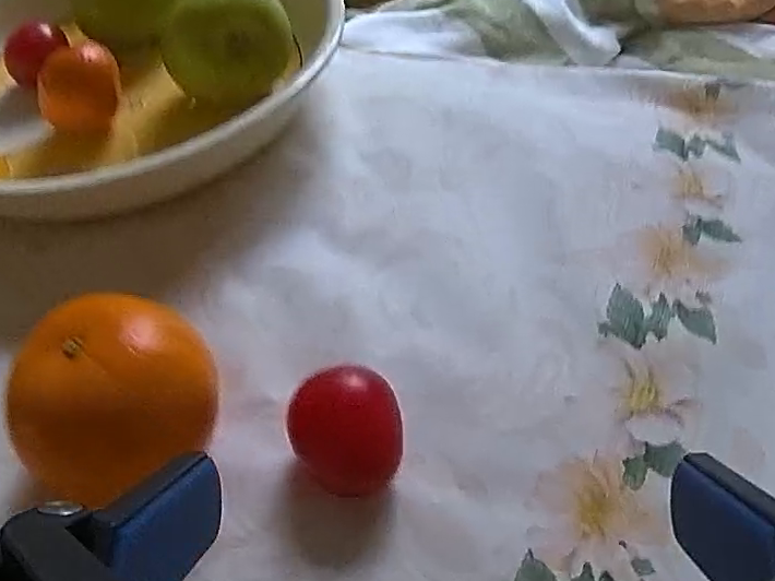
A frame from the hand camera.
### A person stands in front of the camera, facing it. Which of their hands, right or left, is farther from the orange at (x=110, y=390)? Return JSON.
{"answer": "left"}

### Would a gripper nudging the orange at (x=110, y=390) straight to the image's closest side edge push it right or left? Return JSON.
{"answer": "left"}

